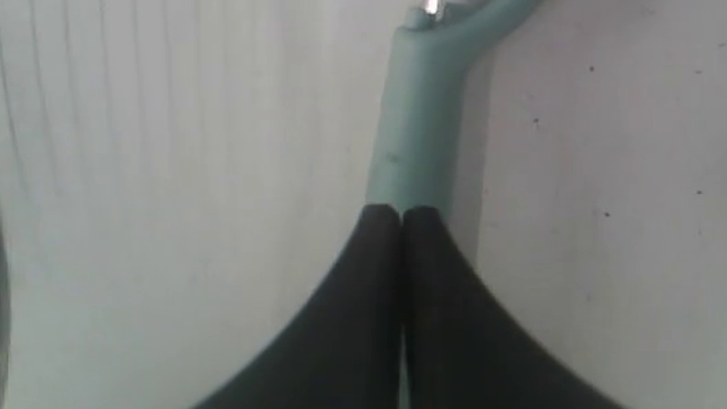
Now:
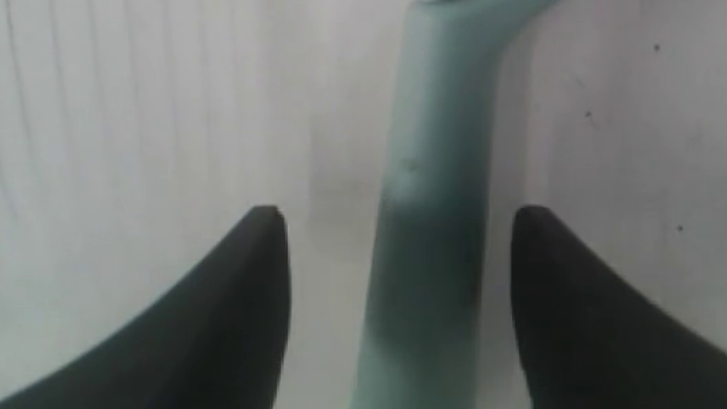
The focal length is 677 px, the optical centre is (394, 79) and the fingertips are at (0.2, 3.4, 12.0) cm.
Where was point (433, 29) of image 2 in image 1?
[414, 51]
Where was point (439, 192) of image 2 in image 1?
[414, 180]
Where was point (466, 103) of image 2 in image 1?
[438, 110]
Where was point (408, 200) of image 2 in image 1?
[389, 185]
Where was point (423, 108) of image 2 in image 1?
[404, 114]
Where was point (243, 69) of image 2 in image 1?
[257, 78]
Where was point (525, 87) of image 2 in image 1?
[486, 98]
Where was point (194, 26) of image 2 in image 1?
[219, 41]
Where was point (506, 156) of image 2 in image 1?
[469, 151]
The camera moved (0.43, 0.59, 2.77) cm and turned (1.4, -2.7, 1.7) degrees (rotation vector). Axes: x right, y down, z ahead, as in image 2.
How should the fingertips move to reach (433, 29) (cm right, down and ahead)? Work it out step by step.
Same point in image 1: (414, 51)
Lens distortion: small
Without the rotation = (414, 51) rotated by (-1.4, 2.7, -1.7) degrees = (445, 66)
Disparity in y = 66 - 29 = 37 px
Pixels from centre = 66 - 79 = -13 px
Depth = (focal length · move down - pixels from centre · move ahead) / disparity = (677 · 0.59 - (-13) · 2.77) / 37 = (399.43 - (-36.01)) / 37 = 435.44 / 37 = 11.8 cm
Right of the camera = (x - centre x) · depth / focal length = (433 - 394) · 11.8 / 677 = 0.7 cm
Down from the camera = (y - centre y) · depth / focal length = (29 - 79) · 11.8 / 677 = -0.9 cm
Offset = (right, down, depth) - fingertips = (0.7, -0.9, 11.8) - (0.2, 3.4, 12.0) = (0.5, -4.3, -0.2) cm
Between the fingers? no
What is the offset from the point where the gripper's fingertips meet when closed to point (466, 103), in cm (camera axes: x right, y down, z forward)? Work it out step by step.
Same point in image 1: (438, 110)
Lens distortion: small
Without the rotation = (438, 110) rotated by (-1.4, 2.7, -1.7) degrees = (471, 125)
Disparity in y = 125 - 103 = 22 px
Pixels from centre = 125 - 79 = 46 px
Depth = (focal length · move down - pixels from centre · move ahead) / disparity = (677 · 0.59 - 46 · 2.77) / 22 = (399.43 - 127.42) / 22 = 272.01 / 22 = 12.4 cm
Right of the camera = (x - centre x) · depth / focal length = (466 - 394) · 12.4 / 677 = 1.3 cm
Down from the camera = (y - centre y) · depth / focal length = (103 - 79) · 12.4 / 677 = 0.4 cm
Offset = (right, down, depth) - fingertips = (1.3, 0.4, 12.4) - (0.2, 3.4, 12.0) = (1.1, -3.0, 0.4) cm
Between the fingers? no
